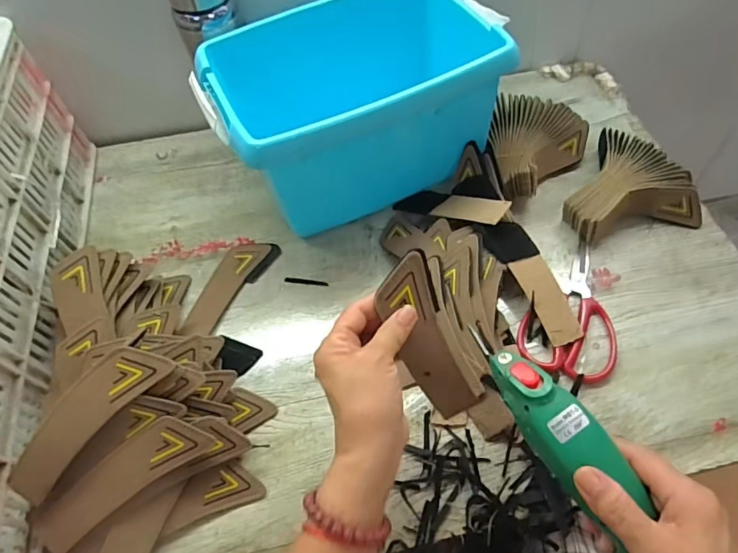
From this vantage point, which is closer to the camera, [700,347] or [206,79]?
[700,347]

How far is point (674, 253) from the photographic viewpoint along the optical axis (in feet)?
1.79

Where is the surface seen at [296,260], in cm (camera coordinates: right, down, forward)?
(-8.6, -1.9, 59.0)

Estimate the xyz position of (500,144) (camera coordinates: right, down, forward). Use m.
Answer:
(0.174, -0.174, 0.623)

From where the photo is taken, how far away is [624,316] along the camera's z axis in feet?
1.66

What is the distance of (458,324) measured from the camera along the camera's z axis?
47.9 cm

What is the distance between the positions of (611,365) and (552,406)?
207mm

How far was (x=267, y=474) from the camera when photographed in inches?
17.93

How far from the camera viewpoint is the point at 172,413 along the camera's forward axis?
16.70 inches

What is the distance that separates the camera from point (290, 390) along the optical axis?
501 millimetres

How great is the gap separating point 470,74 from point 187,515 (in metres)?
0.51

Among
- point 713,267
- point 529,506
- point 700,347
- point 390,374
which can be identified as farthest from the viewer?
point 713,267

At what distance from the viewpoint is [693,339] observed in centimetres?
48.1

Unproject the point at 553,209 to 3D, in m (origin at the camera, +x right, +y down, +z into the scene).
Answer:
(0.237, -0.086, 0.599)

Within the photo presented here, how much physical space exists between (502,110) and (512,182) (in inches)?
5.17

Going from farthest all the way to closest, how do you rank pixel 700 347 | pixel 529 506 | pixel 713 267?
pixel 713 267 → pixel 700 347 → pixel 529 506

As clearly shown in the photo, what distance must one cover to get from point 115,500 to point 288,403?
16.2 centimetres

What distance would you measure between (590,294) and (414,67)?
0.37m

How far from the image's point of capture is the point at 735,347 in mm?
472

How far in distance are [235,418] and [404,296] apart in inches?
8.74

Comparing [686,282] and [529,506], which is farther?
[686,282]

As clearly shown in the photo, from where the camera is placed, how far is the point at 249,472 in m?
0.46
